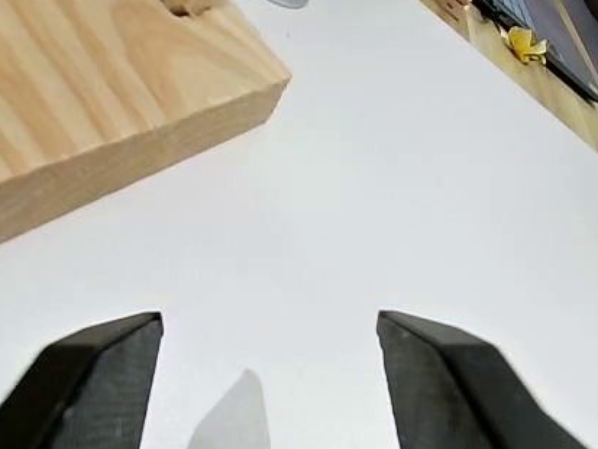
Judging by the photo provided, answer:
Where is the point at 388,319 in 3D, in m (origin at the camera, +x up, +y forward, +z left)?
(-0.022, 0.099, -0.020)

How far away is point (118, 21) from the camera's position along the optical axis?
0.153m

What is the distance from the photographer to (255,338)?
129mm

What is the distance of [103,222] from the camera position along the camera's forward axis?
125 mm

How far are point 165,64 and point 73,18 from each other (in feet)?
0.096

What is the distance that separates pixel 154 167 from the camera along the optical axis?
0.473ft

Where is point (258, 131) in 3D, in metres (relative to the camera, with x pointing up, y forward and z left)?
(0.038, 0.188, 0.017)

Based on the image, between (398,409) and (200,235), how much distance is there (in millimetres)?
82

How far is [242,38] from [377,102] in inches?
3.69

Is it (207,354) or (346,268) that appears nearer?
(207,354)

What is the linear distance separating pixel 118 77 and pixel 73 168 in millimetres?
37

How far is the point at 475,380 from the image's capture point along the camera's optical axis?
0.064 m

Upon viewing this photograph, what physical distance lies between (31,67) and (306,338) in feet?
0.360

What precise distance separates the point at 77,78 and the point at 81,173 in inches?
1.15

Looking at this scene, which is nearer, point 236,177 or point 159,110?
point 159,110

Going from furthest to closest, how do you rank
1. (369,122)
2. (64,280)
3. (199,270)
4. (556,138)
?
(556,138) → (369,122) → (199,270) → (64,280)

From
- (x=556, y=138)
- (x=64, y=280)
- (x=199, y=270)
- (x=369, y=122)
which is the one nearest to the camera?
(x=64, y=280)

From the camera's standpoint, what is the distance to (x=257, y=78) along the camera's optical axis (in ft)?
0.572

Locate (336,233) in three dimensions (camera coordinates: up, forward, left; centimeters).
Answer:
(-0.4, 17.8, -1.5)

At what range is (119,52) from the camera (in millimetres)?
144

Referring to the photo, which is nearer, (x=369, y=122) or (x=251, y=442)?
(x=251, y=442)

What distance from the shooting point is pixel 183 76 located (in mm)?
153

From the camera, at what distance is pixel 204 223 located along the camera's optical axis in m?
0.145
